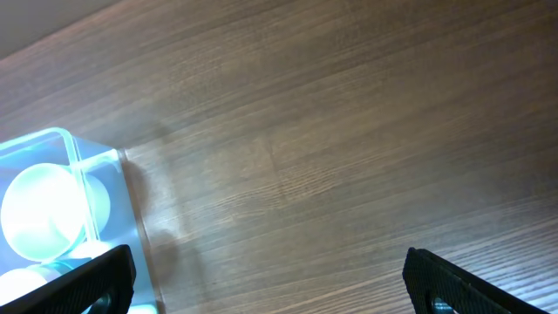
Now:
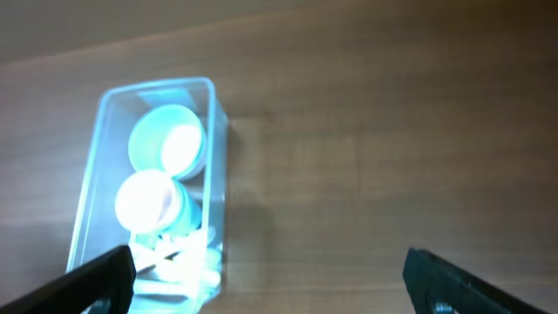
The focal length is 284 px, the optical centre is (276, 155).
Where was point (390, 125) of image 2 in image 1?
[300, 110]
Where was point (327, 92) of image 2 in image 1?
[221, 87]
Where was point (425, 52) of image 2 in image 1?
[321, 8]
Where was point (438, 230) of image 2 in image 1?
[374, 219]
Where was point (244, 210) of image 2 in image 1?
[167, 252]
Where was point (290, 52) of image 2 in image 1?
[168, 47]
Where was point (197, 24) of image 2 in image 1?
[47, 37]
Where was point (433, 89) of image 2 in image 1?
[339, 53]
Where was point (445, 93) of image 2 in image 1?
[354, 55]
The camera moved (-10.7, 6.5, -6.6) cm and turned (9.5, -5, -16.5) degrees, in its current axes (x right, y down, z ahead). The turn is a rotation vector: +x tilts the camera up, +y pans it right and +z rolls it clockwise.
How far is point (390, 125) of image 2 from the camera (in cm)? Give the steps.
In image 1: (300, 110)
Lens distortion: small
Corrected for the turn = (300, 110) rotated by (-9.5, 5, 16.5) degrees = (330, 169)
Parallax in x = 330 − 390 = -60 px
Pixels from centre = 330 − 276 = 54 px
Depth = (focal length × move right − pixels from centre × move ahead) / parallax = (284 × (-10.7) − 54 × (-6.6)) / (-60) = (-3038.8 − (-356.4)) / (-60) = -2682.4 / (-60) = 44.7 cm
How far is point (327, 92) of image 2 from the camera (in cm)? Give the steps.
In image 1: (221, 87)
Lens distortion: small
Corrected for the turn = (221, 87) rotated by (-9.5, 5, 16.5) degrees = (261, 126)
Parallax in x = 261 − 327 = -66 px
Pixels from centre = 261 − 276 = -15 px
Depth = (focal length × move right − pixels from centre × move ahead) / parallax = (284 × (-10.7) − (-15) × (-6.6)) / (-66) = (-3038.8 − 99) / (-66) = -3137.8 / (-66) = 47.5 cm
